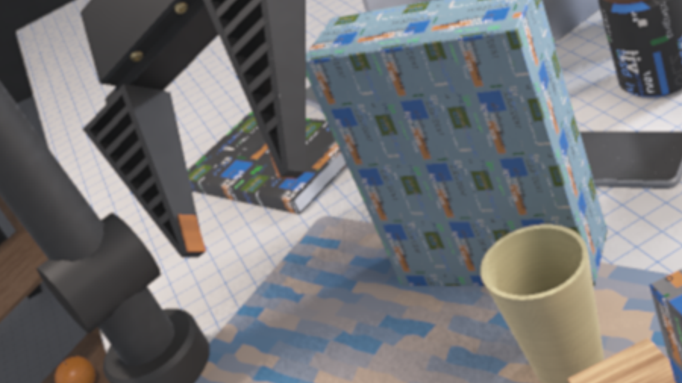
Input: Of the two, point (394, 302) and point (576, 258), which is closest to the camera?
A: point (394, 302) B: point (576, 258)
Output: B
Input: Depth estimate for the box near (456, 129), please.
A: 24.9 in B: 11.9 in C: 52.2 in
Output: A
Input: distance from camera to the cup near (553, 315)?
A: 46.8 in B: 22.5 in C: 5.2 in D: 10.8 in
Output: B
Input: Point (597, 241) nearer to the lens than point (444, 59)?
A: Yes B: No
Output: B
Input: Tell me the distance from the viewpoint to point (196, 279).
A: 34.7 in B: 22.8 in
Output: A
